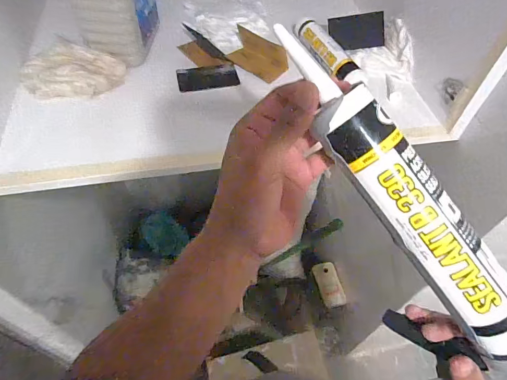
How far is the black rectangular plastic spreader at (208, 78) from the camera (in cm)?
70.0
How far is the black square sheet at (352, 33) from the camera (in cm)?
75.9
